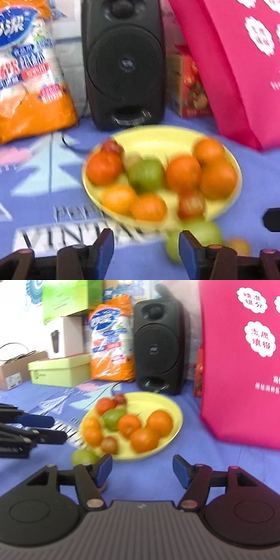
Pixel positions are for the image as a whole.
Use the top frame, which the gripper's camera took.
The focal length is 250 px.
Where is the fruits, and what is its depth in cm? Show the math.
Location: (159, 182)
Endpoints: (127, 177), (164, 174)
Size in pixels = √((164 − 127)² + (177 − 174)²) = 37 px
Physical size ≈ 4.1 cm
Distance = focal length × physical size / size in pixels = 250 × 4.1 / 37 = 27.7 cm
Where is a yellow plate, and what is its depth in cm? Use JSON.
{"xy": [223, 206], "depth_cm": 25.1}
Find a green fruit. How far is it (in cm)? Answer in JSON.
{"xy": [202, 231], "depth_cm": 19.8}
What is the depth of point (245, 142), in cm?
36.2
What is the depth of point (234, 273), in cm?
7.7
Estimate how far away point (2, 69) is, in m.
0.341
